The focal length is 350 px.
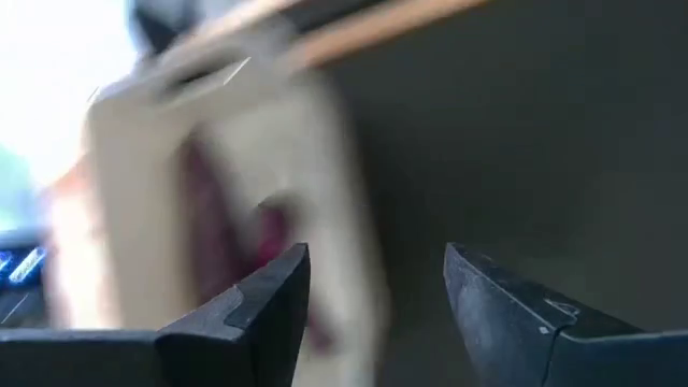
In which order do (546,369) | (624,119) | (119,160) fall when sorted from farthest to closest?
(119,160) > (624,119) > (546,369)

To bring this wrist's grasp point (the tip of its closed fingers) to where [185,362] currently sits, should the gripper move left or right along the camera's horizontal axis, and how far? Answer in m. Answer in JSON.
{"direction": "left", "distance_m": 0.029}

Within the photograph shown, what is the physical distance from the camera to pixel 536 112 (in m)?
0.185

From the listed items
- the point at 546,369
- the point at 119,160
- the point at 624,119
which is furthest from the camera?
the point at 119,160

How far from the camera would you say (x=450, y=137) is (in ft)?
0.662

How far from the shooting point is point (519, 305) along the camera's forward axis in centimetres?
6.7

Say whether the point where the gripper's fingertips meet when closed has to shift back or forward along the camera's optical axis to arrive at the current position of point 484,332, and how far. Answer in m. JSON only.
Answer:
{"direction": "back", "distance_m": 0.028}

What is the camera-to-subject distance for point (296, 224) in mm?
236

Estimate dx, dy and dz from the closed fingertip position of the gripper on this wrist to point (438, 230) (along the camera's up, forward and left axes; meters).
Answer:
(-0.001, 0.096, -0.044)

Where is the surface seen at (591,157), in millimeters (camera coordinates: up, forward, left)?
(20, 178, -126)

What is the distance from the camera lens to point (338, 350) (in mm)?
227

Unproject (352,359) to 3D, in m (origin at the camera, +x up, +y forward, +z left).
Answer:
(-0.105, 0.224, -0.003)

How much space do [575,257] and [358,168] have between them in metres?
0.130

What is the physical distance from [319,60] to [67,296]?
1.121 ft

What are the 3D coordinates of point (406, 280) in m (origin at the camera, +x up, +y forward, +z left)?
(-0.051, 0.212, -0.036)

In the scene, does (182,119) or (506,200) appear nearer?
(506,200)

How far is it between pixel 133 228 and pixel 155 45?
17.4cm

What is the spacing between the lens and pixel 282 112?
0.241 m

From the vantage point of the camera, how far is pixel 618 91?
172 mm

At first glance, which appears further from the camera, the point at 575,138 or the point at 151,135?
the point at 151,135

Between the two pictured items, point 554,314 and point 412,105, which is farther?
point 412,105

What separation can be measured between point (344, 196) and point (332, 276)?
0.177ft

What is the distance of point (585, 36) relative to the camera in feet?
0.579

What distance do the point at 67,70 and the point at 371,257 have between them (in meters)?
0.360

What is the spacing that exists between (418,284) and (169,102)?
19.9 cm

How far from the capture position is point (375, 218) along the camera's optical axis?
0.217 metres

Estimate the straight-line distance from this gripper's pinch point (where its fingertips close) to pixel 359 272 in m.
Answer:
0.114
